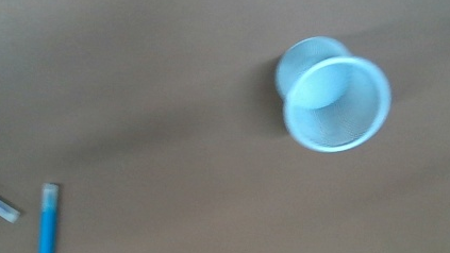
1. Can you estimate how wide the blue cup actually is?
8.8 cm or so.
